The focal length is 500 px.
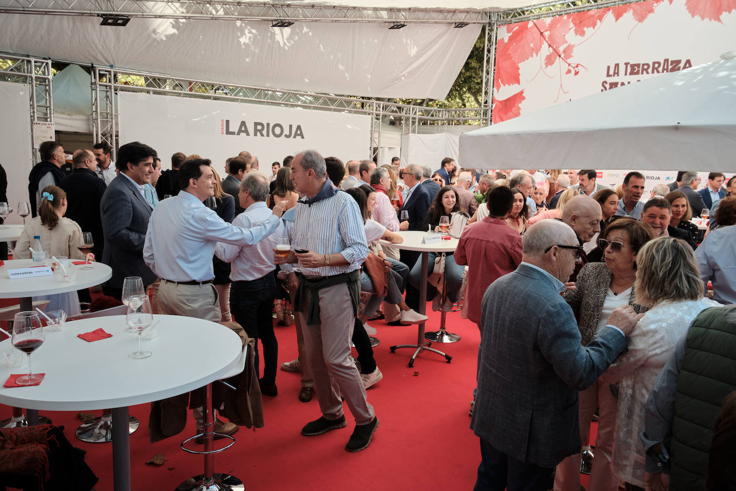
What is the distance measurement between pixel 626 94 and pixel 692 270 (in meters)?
1.24

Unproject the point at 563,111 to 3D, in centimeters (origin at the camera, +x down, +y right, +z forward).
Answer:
(-76, 111, 284)

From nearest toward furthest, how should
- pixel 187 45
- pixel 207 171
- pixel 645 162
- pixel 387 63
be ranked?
pixel 645 162 → pixel 207 171 → pixel 187 45 → pixel 387 63

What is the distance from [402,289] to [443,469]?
89.0 inches

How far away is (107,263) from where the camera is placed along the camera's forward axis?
379 centimetres

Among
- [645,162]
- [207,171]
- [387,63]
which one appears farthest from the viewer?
[387,63]

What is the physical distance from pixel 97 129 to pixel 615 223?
30.7 ft

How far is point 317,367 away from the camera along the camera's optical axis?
3.18 metres

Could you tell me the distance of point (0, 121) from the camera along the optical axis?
8.05 metres

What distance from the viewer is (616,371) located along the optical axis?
191cm

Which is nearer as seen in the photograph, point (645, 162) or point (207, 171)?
point (645, 162)

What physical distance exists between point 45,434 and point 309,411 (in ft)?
6.70

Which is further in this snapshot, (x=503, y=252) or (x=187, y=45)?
(x=187, y=45)

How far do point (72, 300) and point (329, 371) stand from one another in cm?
228

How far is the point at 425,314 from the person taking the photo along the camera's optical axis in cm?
481

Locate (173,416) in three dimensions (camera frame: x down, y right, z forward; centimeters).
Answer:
(86, -98, 253)

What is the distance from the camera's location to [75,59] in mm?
8766

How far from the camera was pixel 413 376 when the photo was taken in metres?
4.25

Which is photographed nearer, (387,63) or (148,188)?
(148,188)

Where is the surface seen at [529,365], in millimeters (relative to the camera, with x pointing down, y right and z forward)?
(436, 588, 1823)

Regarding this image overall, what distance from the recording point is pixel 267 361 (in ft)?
12.6

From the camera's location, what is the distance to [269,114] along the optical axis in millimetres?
10969

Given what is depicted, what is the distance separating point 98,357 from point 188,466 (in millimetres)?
1185
